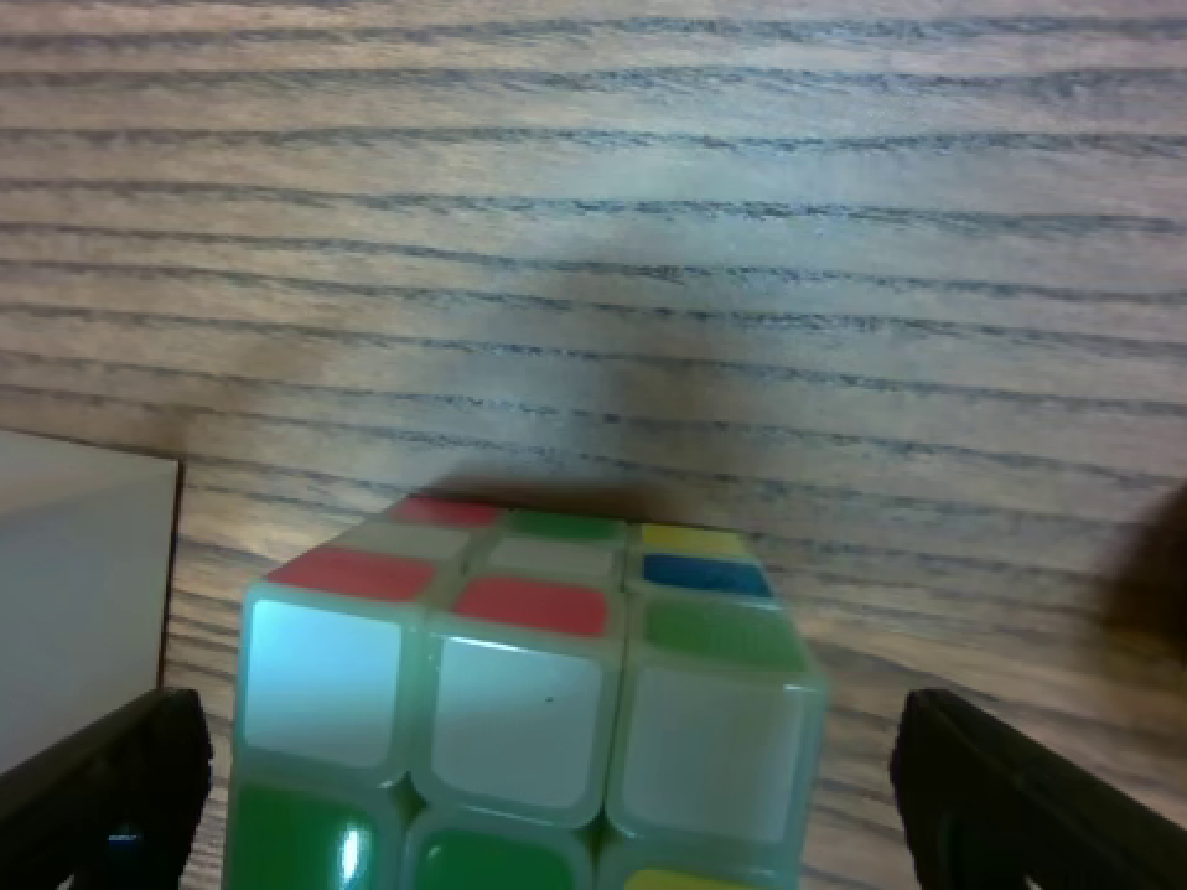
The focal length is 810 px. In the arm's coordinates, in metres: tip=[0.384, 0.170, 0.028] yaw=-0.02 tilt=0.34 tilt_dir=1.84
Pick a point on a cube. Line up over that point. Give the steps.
Cube: at (724, 682)
Spot straight below the gripper: (536, 735)
Gap right in the image ≈ 0.019 m
Gap up in the image ≈ 0.015 m
Image right, in the arm's axes = (cos(yaw), sin(yaw)) = (cos(-0.02), sin(-0.02)) = (1.000, -0.020)
Image up, in the arm's axes = (-sin(yaw), cos(yaw)) = (0.020, 1.000)
Move = gap right × image right + gap up × image up = 0.019 × (1.000, -0.020) + 0.015 × (0.020, 1.000) = (0.019, 0.015) m
New position = tip + move = (0.384, 0.170) + (0.019, 0.015) = (0.403, 0.185) m
Length of the move = √(0.019² + 0.015²) = 0.024 m
Lined up before the move (within 0.02 m)? 0.024 ≥ 0.02, so no
